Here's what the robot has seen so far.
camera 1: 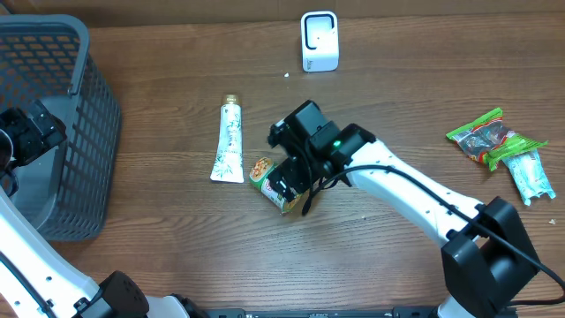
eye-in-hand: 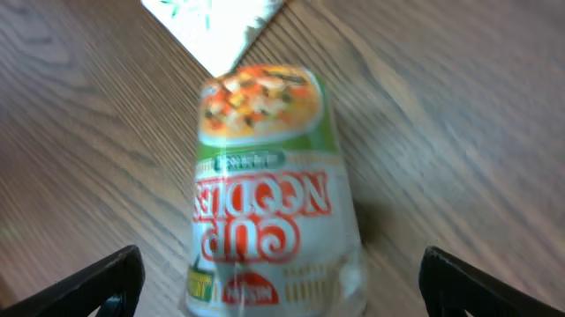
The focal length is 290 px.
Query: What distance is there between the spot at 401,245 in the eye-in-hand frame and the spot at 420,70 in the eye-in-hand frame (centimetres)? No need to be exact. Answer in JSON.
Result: {"result_cm": 11}
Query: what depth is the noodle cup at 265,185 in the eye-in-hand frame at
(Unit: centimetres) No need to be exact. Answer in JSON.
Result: {"result_cm": 11}
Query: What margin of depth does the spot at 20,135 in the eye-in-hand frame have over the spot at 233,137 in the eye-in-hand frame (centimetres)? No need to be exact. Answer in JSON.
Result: {"result_cm": 13}
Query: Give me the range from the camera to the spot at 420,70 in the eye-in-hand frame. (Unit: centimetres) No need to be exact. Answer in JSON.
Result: {"result_cm": 17}
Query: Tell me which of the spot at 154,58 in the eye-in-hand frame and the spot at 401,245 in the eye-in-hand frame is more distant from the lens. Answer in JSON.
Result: {"result": "spot at 154,58 in the eye-in-hand frame"}
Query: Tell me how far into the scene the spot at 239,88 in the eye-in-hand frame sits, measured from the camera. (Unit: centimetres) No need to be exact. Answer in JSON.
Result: {"result_cm": 12}
